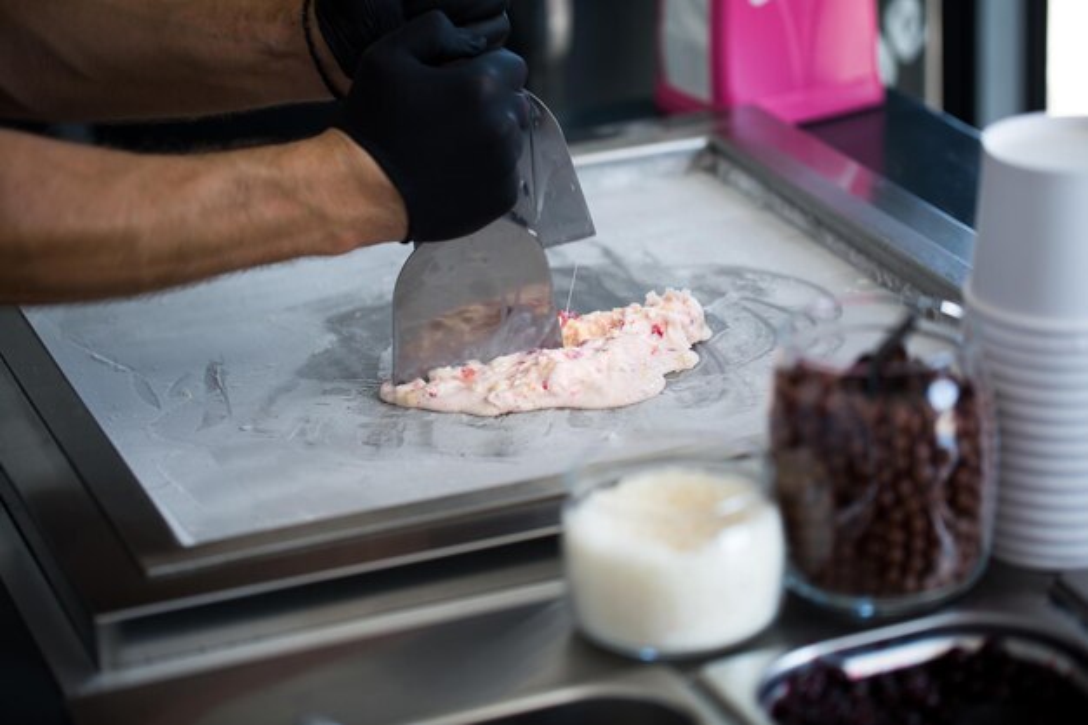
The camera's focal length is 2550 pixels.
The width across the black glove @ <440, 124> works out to 10 cm.
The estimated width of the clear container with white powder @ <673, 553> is 10 cm.
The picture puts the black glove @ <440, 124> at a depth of 143 cm.
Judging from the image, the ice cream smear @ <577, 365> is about 20 cm long.
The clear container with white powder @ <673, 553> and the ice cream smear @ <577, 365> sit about 34 cm from each other.
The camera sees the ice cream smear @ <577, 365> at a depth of 152 cm.
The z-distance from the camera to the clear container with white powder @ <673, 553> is 119 cm.
